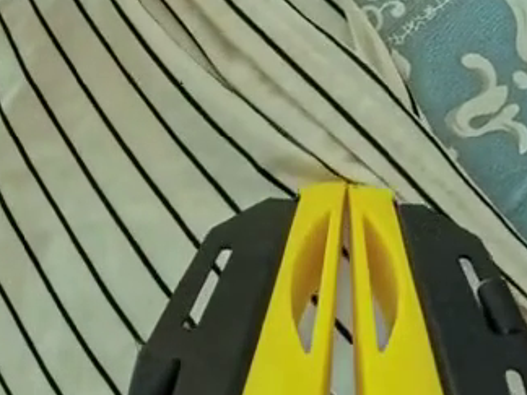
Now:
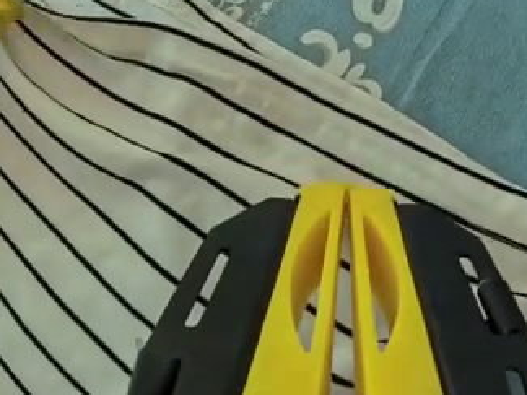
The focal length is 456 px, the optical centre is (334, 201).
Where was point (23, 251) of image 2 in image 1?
[119, 209]
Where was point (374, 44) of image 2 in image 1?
out of view
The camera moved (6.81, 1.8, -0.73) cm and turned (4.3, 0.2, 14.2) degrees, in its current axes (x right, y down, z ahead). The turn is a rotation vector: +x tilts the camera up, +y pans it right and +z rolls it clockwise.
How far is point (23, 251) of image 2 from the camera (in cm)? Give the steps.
In image 1: (119, 209)
Lens distortion: too large to triangulate
Depth by eye ≈ 21.0 cm
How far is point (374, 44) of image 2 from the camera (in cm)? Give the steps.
In image 1: out of view, so can't triangulate
Depth by eye ≈ 24.4 cm
